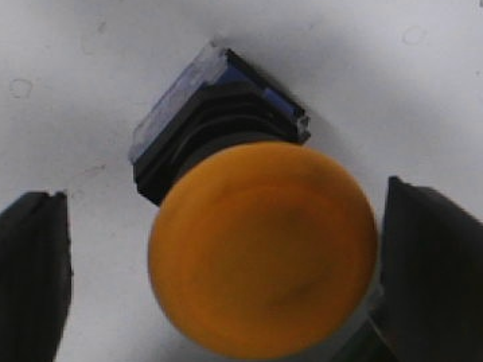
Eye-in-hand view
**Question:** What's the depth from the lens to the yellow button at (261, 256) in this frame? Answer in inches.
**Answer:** 4.3

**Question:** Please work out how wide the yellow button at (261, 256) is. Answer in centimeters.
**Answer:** 3.8

